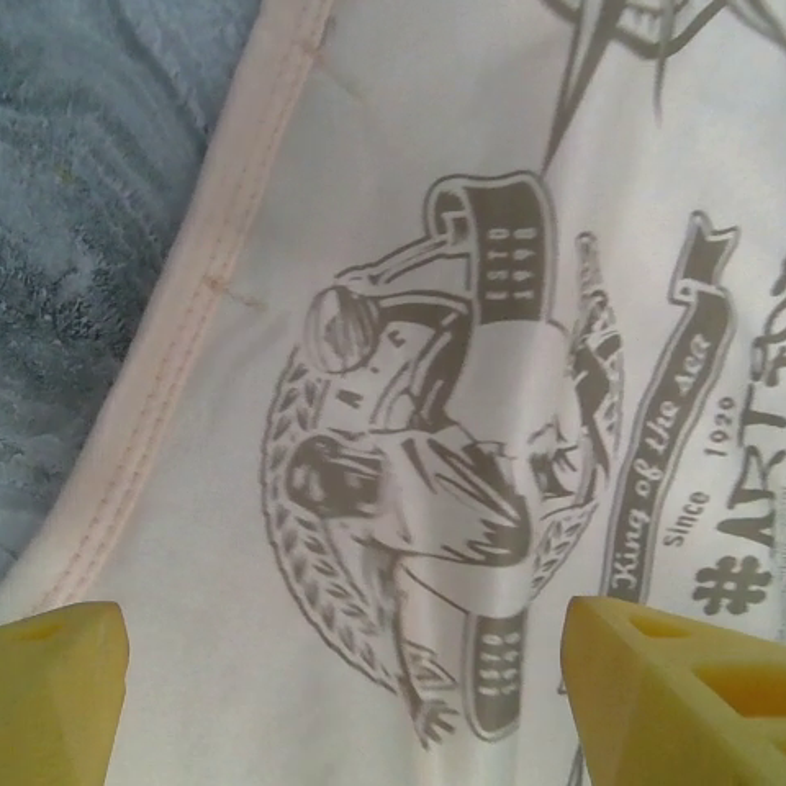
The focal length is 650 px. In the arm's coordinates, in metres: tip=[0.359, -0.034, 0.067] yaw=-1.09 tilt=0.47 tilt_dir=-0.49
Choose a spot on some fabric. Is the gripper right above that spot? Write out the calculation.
Fabric: at (485, 356)
Going straight down, the gripper lands at: (251, 517)
Offset right in the image ≈ 0.052 m
Offset up in the image ≈ 0.033 m
Image right, in the arm's axes = (cos(yaw), sin(yaw)) = (cos(-1.09), sin(-1.09)) = (0.462, -0.887)
Image up, in the arm's axes = (-sin(yaw), cos(yaw)) = (0.887, 0.462)
Move = offset right × image right + offset up × image up = 0.052 × (0.462, -0.887) + 0.033 × (0.887, 0.462) = (0.053, -0.031) m
Target = tip + move = (0.359, -0.034) + (0.053, -0.031) = (0.412, -0.065) m
Length of the move = √(0.053² + (-0.031)²) = 0.061 m
Lined up (within 0.02 m)? 0.061 ≥ 0.02, so no
